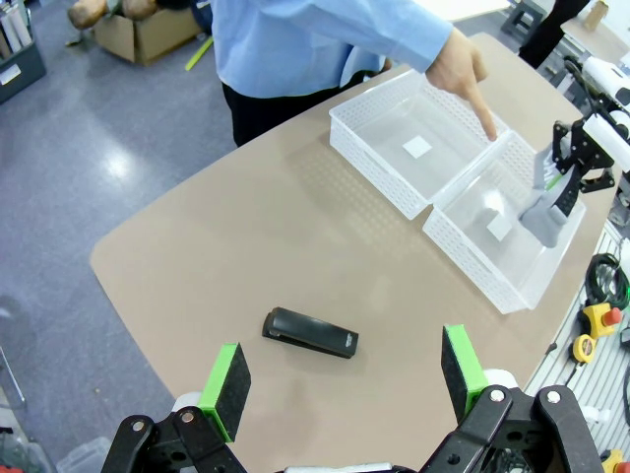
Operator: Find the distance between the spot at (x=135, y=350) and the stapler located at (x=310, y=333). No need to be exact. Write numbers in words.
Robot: One hundred eleven centimetres
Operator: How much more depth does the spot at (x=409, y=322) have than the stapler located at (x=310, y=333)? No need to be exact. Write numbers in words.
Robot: Seven centimetres
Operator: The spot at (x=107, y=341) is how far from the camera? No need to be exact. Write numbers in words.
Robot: One hundred twenty-one centimetres
